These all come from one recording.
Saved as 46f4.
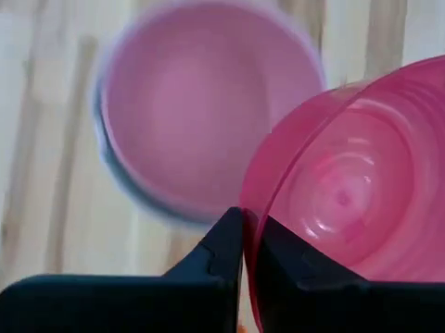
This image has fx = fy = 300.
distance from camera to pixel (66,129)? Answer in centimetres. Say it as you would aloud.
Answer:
thirty-one centimetres
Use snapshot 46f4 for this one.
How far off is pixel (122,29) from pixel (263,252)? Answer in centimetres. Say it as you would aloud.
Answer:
thirty-two centimetres
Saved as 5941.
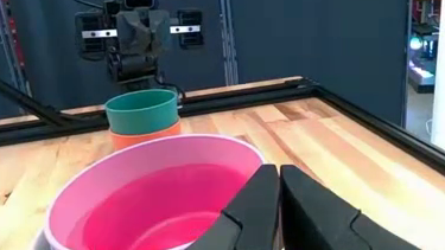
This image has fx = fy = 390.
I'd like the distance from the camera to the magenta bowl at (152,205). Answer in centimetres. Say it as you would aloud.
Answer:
thirty-two centimetres
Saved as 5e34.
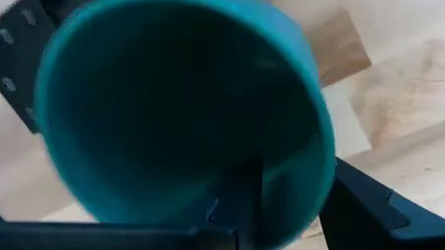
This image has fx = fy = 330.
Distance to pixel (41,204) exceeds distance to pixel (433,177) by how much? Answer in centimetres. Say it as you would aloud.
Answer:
thirteen centimetres
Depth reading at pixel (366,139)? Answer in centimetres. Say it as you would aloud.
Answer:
twenty-one centimetres
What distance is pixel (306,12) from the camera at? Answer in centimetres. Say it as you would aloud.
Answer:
twenty centimetres
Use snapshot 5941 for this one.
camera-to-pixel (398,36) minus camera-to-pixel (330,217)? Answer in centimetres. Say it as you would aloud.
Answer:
one hundred sixty-six centimetres
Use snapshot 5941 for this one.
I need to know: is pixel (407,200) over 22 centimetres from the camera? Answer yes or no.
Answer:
yes
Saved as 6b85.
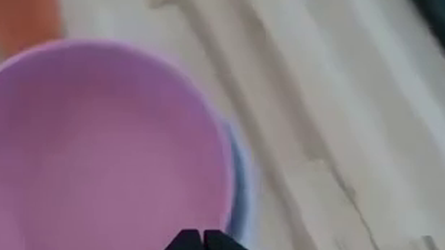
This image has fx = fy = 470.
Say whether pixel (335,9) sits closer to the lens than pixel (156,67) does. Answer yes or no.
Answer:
no
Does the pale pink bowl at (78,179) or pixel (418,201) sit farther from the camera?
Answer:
pixel (418,201)
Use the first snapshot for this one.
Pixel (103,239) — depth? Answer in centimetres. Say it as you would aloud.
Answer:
thirty centimetres
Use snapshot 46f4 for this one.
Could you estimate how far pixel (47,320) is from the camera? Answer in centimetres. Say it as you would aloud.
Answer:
three centimetres
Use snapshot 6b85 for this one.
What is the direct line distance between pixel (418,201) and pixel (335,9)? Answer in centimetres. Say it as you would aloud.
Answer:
eighteen centimetres
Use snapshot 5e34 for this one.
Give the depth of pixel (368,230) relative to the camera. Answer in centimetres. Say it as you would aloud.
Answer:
six centimetres
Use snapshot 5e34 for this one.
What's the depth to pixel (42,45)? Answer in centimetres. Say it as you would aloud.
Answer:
twenty-six centimetres
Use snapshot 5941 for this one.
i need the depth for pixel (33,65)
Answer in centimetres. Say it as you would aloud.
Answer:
one hundred fifty-six centimetres
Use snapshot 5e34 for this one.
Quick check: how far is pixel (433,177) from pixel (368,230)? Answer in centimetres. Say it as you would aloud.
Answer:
eighteen centimetres
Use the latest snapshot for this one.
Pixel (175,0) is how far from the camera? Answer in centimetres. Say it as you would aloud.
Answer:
forty-two centimetres
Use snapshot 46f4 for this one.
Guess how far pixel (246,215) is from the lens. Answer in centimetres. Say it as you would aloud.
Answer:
ten centimetres
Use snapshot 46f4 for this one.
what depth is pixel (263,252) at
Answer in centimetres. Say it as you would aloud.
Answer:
eight centimetres
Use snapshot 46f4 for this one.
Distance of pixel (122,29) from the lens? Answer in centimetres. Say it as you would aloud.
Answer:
thirty-two centimetres
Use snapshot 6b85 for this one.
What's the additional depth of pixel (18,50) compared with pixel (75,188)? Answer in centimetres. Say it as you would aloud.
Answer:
eight centimetres
